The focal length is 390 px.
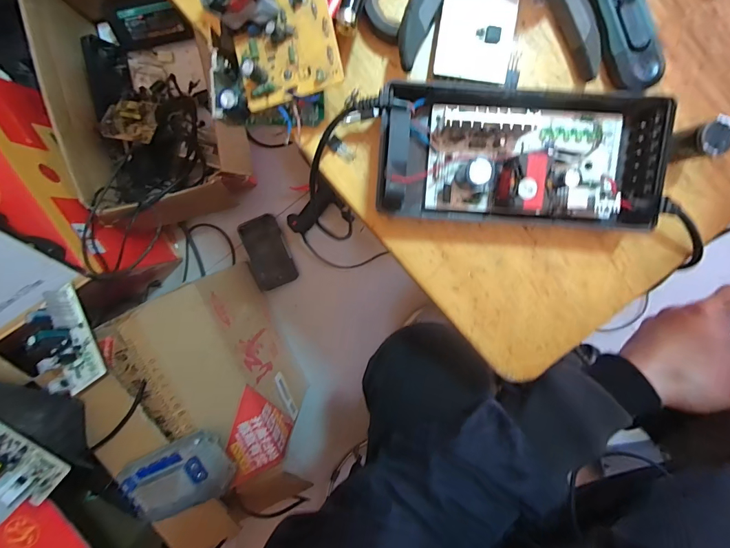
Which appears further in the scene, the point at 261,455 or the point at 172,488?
the point at 261,455

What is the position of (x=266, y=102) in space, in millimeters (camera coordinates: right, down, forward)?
(-62, -109, 245)

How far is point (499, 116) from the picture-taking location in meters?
0.259

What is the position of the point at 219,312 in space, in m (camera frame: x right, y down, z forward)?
(-0.228, 0.060, 0.608)

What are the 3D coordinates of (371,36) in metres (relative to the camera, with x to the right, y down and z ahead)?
(0.005, -0.163, 0.265)

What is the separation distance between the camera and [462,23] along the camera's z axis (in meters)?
0.247

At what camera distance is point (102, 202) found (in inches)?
26.55

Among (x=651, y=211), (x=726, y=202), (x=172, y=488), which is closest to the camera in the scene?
(x=651, y=211)

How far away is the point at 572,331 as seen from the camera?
11.42 inches

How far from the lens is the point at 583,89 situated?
0.266 metres

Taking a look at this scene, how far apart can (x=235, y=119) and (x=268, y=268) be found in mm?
582

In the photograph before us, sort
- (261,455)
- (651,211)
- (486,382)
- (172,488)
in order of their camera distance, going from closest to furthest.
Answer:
(651,211) → (486,382) → (172,488) → (261,455)

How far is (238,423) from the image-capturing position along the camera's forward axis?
58.0 centimetres

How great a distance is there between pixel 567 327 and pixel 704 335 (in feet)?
0.390

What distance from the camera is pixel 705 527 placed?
50.0 centimetres

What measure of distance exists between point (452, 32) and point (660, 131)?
0.147 metres

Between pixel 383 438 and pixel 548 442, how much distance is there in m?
0.147

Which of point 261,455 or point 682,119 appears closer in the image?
point 682,119

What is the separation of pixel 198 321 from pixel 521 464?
462 millimetres

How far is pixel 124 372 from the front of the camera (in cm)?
55.4

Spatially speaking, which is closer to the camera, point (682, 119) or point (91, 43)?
point (682, 119)

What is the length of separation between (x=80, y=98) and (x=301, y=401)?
0.717m

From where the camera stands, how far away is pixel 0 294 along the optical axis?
540 mm
